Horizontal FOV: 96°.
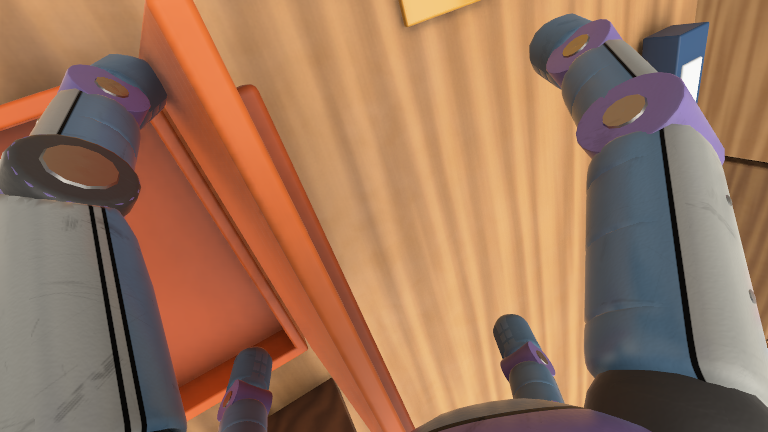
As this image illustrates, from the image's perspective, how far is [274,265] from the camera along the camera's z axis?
5.44 inches

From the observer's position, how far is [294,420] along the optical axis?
0.32 meters

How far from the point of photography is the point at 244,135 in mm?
76

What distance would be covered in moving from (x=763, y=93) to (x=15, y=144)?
117.7 centimetres

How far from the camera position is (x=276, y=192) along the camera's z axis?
8.4 centimetres

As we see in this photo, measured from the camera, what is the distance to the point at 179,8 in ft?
0.21

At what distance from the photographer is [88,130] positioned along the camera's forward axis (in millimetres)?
81

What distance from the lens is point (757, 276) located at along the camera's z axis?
946 mm

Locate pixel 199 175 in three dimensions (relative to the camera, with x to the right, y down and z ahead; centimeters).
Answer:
(-10.6, -2.3, 20.0)

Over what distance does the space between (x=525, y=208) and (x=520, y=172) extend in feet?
0.15

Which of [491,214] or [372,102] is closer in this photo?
[372,102]

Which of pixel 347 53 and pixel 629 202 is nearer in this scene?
pixel 629 202

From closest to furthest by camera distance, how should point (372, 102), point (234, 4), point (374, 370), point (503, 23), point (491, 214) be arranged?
point (374, 370) → point (234, 4) → point (372, 102) → point (503, 23) → point (491, 214)

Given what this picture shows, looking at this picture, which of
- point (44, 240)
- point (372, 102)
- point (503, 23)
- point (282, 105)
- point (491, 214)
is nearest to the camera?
point (44, 240)

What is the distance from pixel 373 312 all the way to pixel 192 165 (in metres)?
0.21

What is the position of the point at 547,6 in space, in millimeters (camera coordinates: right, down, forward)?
(142, -181, 302)

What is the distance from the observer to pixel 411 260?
0.34 m

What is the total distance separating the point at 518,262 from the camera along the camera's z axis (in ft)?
1.33

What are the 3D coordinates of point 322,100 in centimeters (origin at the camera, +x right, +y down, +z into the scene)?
(-4.4, -8.3, 25.0)

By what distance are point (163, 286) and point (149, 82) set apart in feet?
0.57

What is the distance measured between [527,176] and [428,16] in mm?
191

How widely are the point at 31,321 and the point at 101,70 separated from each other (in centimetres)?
8.4
